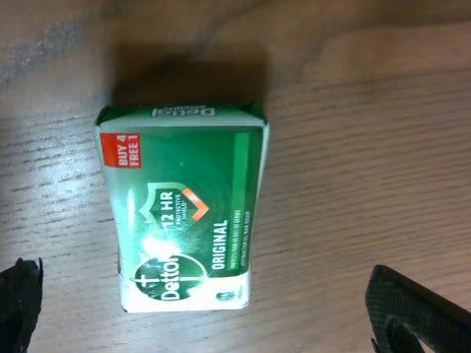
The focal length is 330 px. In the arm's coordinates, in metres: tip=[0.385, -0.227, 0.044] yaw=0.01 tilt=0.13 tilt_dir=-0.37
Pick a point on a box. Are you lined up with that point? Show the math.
Box: at (182, 151)
Going straight down, the gripper lands at: (195, 237)
Offset right in the image ≈ -0.004 m
Offset up in the image ≈ 0.032 m
Image right, in the arm's axes = (cos(yaw), sin(yaw)) = (cos(0.01), sin(0.01)) = (1.000, 0.010)
Image up, in the arm's axes = (-sin(yaw), cos(yaw)) = (-0.010, 1.000)
Move = offset right * image right + offset up * image up = -0.004 * (1.000, 0.010) + 0.032 * (-0.010, 1.000) = (-0.004, 0.032) m
Target = tip + move = (0.385, -0.227) + (-0.004, 0.032) = (0.381, -0.195) m
Length of the move = sqrt((-0.004)^2 + 0.032^2) = 0.032 m
Lined up (within 0.02 m)? 0.032 >= 0.02, so no
